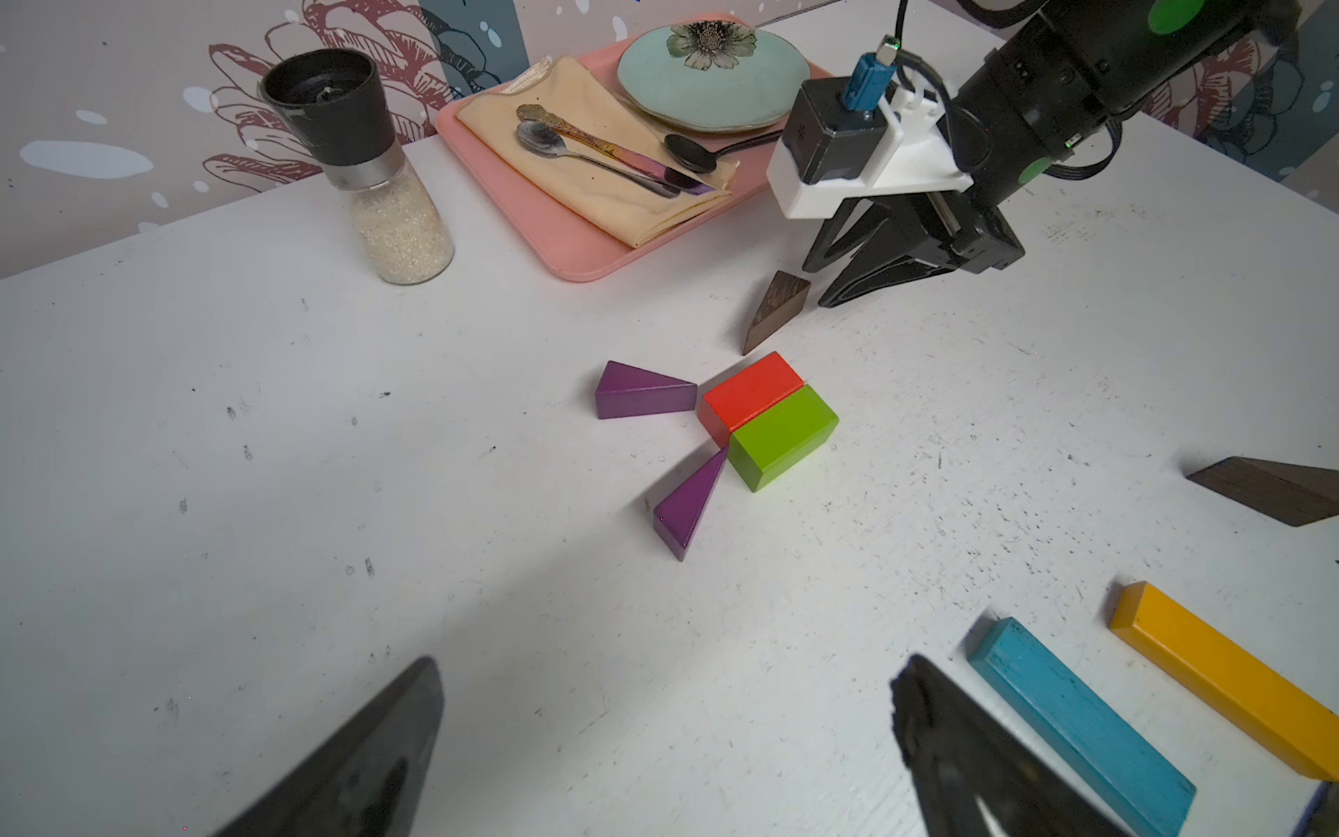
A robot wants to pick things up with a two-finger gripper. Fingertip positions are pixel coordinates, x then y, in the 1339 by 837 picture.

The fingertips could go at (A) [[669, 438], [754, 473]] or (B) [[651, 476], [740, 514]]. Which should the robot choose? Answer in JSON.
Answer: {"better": "B", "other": "blocked"}

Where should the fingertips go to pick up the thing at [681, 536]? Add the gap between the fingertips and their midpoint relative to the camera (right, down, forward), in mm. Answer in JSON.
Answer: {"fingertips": [[663, 485], [722, 521]], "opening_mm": 40, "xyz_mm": [15, 52, 278]}

